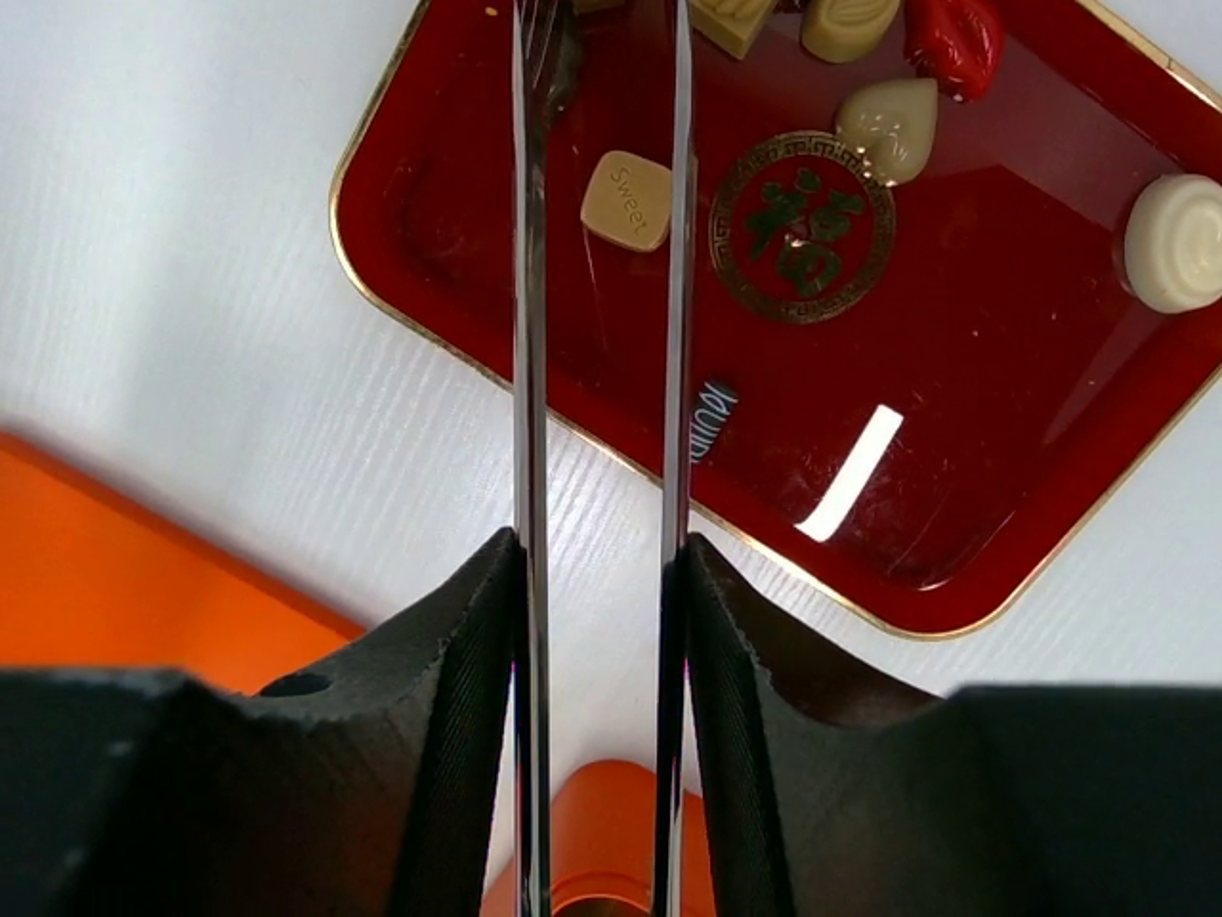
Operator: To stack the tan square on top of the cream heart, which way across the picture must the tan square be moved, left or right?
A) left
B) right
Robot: B)
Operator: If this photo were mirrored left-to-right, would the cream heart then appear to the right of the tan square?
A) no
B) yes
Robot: A)
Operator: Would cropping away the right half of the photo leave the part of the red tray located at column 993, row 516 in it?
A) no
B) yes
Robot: A)
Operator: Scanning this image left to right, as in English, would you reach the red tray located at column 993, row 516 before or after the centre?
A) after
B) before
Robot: A)
